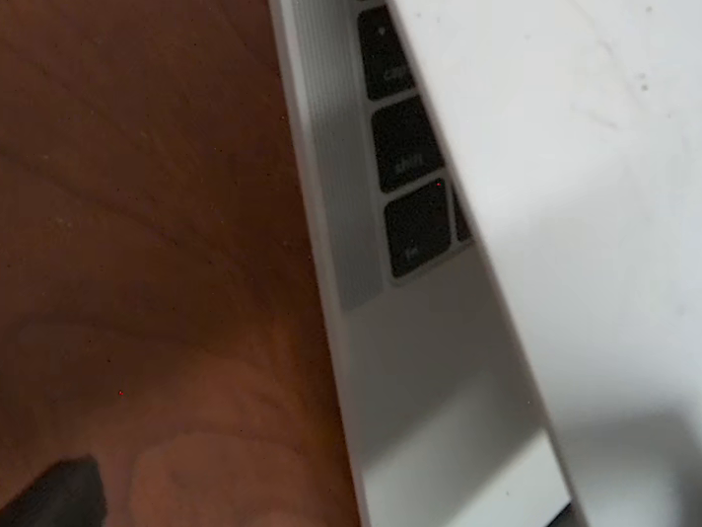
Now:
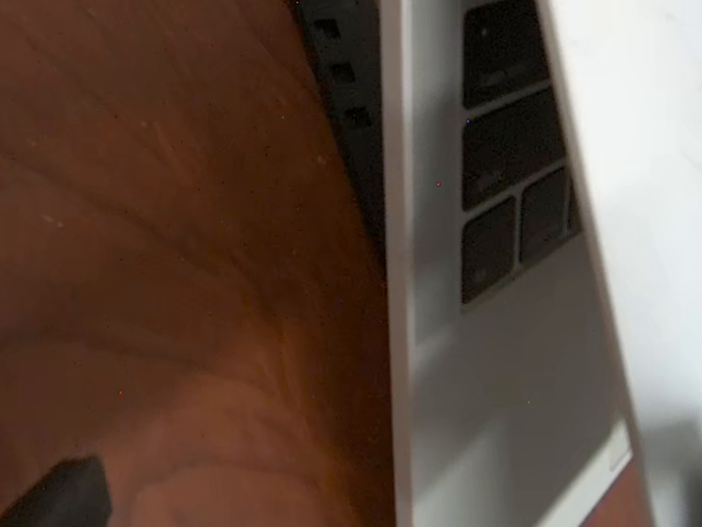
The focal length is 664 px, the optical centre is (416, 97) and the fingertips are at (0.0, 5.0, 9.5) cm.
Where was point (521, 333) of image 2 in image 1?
[470, 303]
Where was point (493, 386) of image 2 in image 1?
[450, 355]
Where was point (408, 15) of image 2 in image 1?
[300, 22]
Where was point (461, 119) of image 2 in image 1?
[368, 111]
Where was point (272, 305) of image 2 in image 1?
[263, 289]
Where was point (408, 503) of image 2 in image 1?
[361, 474]
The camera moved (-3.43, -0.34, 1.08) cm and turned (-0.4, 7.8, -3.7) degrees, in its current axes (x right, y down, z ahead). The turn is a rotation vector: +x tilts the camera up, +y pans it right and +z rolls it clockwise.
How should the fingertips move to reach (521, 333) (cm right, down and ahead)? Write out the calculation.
In image 1: (470, 303)
Lens distortion: small
With the camera's turn undone = (470, 303) rotated by (0.4, -7.8, 3.7) degrees = (366, 298)
Disparity in x = 366 - 521 = -155 px
Pixels from centre = 366 - 416 = -50 px
Depth = (focal length * move right - pixels from centre * move ahead) / disparity = (664 * (-3.43) - (-50) * 1.08) / (-155) = (-2277.52 - (-54)) / (-155) = -2223.52 / (-155) = 14.3 cm
Right of the camera ~ 2.3 cm
Down from the camera ~ 4.8 cm
From the fingertips = (right, down, depth) - fingertips = (2.3, 4.8, 14.3) - (0.0, 5.0, 9.5) = (2.3, -0.2, 4.8) cm
Between the fingers? no
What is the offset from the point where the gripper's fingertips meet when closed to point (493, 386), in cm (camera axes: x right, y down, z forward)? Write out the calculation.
In image 1: (450, 355)
Lens distortion: small
With the camera's turn undone = (450, 355) rotated by (0.4, -7.8, 3.7) degrees = (343, 349)
Disparity in x = 343 - 493 = -150 px
Pixels from centre = 343 - 416 = -73 px
Depth = (focal length * move right - pixels from centre * move ahead) / disparity = (664 * (-3.43) - (-73) * 1.08) / (-150) = (-2277.52 - (-78.84)) / (-150) = -2198.68 / (-150) = 14.7 cm
Right of the camera ~ 1.7 cm
Down from the camera ~ 6.0 cm
From the fingertips = (right, down, depth) - fingertips = (1.7, 6.0, 14.7) - (0.0, 5.0, 9.5) = (1.7, 1.0, 5.2) cm
Between the fingers? no
